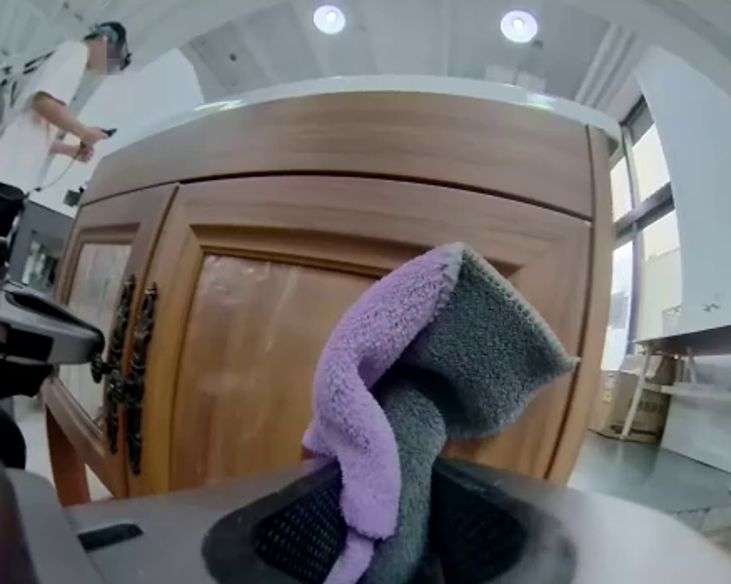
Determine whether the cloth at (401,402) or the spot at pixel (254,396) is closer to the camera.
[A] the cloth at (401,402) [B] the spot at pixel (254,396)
A
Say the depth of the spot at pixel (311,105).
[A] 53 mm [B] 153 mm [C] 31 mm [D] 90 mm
B
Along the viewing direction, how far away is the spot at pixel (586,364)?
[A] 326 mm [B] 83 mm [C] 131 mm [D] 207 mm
B
